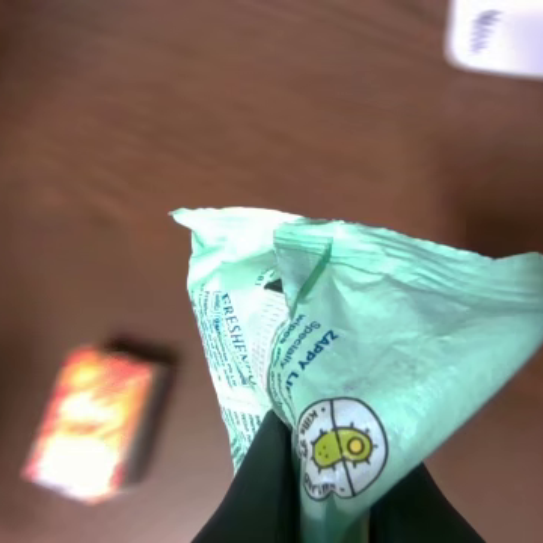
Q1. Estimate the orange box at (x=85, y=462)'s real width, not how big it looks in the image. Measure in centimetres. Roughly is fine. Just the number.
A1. 6

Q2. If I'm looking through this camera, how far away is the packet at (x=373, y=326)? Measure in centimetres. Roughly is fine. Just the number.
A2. 8

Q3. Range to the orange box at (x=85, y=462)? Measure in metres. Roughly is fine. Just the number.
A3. 0.26

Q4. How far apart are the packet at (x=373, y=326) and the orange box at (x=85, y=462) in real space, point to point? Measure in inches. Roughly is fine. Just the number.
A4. 10

